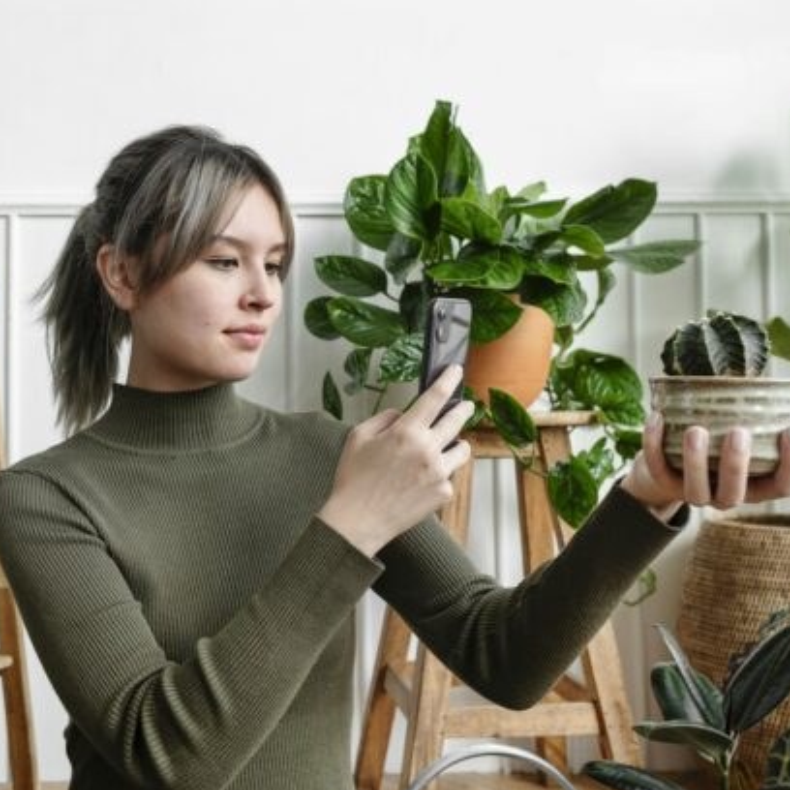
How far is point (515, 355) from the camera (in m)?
1.713
